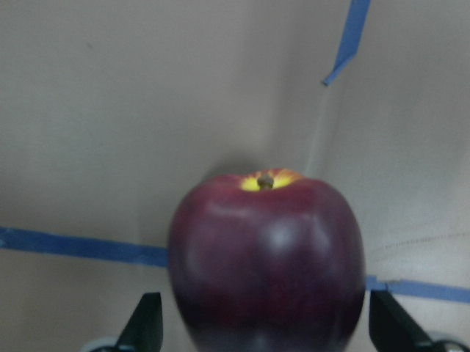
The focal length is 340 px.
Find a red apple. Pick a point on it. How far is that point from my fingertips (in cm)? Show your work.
Where the fingertips would meet: pixel (263, 299), depth ~ 16.0 cm
Red apple: pixel (266, 253), depth ~ 12.8 cm
Forward = object depth - fingertip depth = 12.8 - 16.0 = -3.2 cm
Right of the fingertips ~ -0.1 cm
Down from the fingertips ~ -2.9 cm
Total distance = sqrt(forward**2 + right**2 + down**2) = sqrt((-3.2)**2 + (-0.1)**2 + (-2.9)**2) = 4.3 cm
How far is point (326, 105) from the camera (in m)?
0.17
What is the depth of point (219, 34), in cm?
15.2
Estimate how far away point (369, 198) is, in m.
0.19
